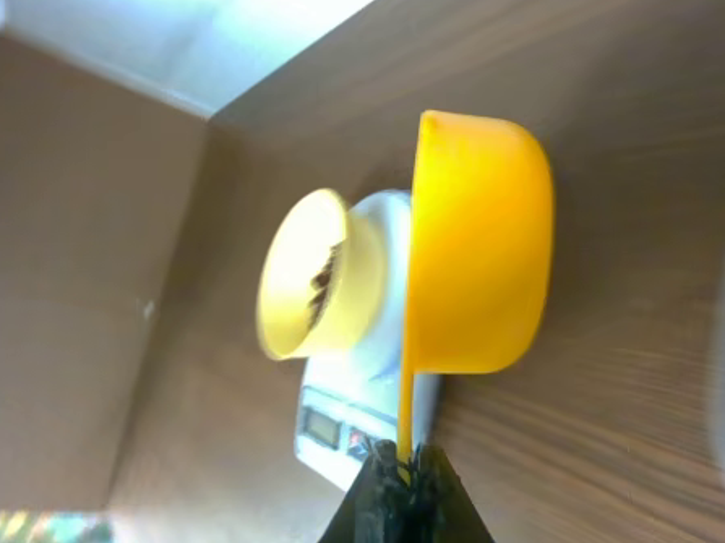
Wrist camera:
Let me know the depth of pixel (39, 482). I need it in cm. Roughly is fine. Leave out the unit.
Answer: 100
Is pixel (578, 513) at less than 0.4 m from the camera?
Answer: Yep
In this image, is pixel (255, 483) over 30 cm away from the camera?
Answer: Yep
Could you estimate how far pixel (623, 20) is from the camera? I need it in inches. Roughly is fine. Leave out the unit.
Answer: 12
